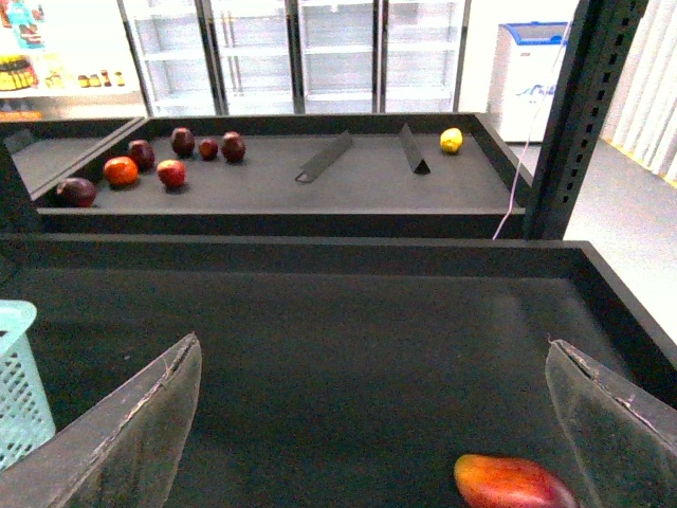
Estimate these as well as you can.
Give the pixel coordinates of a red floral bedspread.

not in frame

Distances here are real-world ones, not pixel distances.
What distance separates point (328, 276) from point (84, 427)? Roughly is fine. Say it as you would aloud.

seventy-four centimetres

How far is point (364, 463) from where the picture was taken? Roughly is fine. Say it as you would aloud.

forty-nine centimetres

Where in the image can you see an orange-yellow fruit?

(515, 482)

